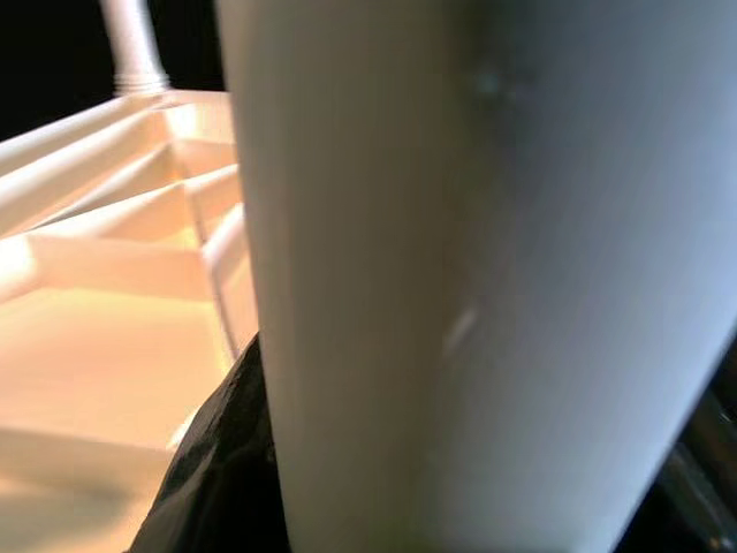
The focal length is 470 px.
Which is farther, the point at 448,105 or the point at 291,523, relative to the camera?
the point at 291,523

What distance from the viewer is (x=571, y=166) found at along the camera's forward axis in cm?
4.0

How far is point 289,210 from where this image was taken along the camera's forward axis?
48 millimetres

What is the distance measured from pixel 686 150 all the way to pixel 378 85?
28 mm

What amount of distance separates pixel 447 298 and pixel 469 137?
15 mm

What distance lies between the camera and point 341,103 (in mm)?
42

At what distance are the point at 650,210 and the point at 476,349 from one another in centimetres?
2.1

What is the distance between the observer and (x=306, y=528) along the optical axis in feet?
0.20

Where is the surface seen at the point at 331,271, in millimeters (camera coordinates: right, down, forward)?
(-4, 0, 48)

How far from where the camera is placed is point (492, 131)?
39 mm

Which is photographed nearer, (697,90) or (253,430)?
(697,90)

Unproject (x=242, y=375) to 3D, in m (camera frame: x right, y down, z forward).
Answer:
(-0.019, 0.016, 0.070)

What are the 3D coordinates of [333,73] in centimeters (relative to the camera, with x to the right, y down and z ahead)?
(-0.3, -1.7, 4.1)

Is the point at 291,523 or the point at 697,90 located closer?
the point at 697,90

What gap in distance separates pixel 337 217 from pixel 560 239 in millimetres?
21

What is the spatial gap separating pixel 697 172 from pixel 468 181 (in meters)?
0.02

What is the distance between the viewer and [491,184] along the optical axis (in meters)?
0.04

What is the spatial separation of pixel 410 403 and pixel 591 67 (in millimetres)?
37

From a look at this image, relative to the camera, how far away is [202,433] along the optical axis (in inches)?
2.51

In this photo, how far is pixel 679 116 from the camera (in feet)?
0.13

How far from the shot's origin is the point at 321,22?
0.130ft
